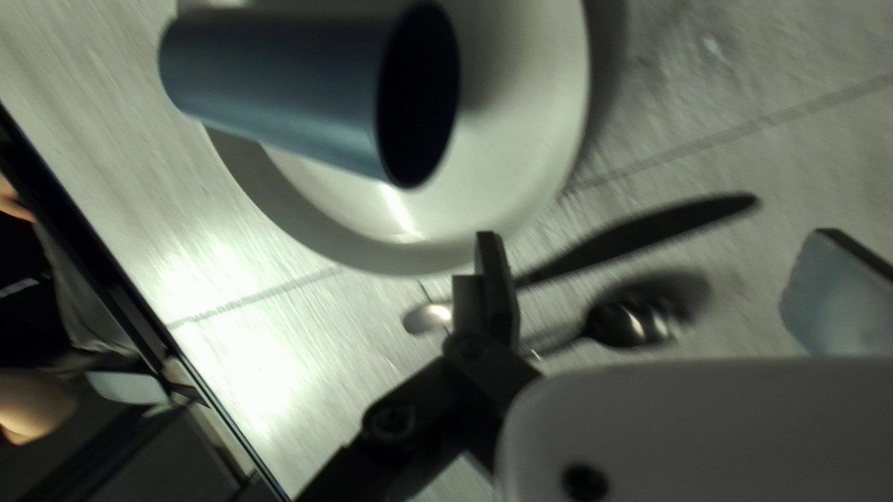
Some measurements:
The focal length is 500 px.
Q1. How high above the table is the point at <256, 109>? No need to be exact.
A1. approximately 66mm

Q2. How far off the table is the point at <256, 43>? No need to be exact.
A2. approximately 60mm

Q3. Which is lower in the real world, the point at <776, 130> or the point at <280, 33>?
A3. the point at <776, 130>

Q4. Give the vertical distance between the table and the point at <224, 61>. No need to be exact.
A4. approximately 61mm

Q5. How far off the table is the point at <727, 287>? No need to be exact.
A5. approximately 0mm

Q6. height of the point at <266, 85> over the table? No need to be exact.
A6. approximately 68mm

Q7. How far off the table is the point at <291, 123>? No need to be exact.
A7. approximately 69mm

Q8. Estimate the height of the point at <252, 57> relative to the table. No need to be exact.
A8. approximately 63mm

